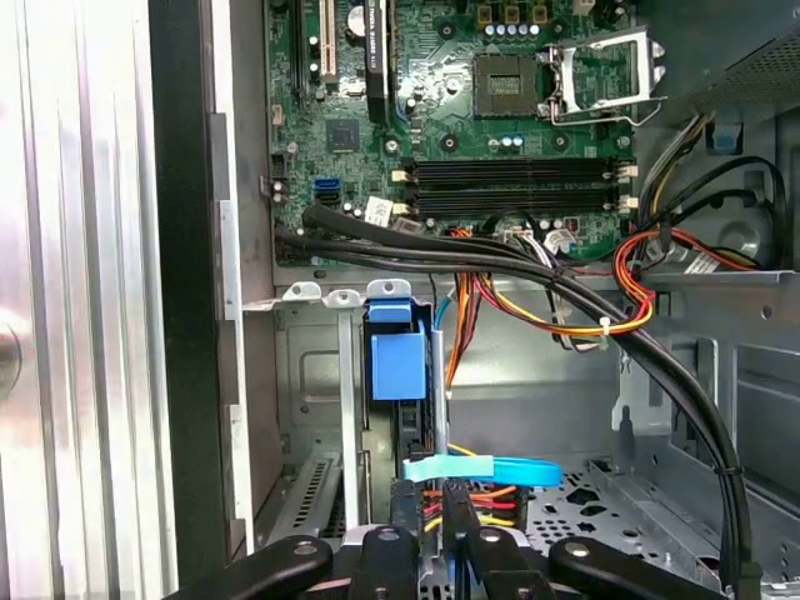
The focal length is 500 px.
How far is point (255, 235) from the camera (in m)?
0.301
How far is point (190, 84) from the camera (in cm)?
17.3
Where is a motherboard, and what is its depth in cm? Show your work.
Location: (413, 119)
Edge pixels: (269, 130), (631, 130)
Size in pixels = 631 - 269 = 362 px
True size ~ 24.4 cm
Depth = focal length * true size / size in pixels = 500 * 24.4 / 362 = 33.7 cm
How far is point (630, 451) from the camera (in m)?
0.353
